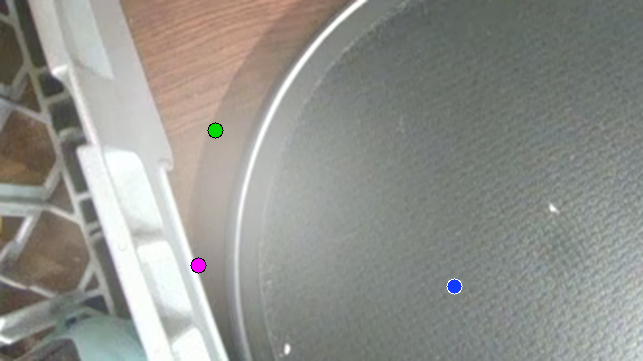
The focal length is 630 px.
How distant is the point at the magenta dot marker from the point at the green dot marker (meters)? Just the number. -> 0.071
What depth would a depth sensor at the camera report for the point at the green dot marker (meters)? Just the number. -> 0.344
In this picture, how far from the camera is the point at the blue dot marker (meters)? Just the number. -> 0.337
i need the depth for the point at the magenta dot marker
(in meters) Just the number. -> 0.336
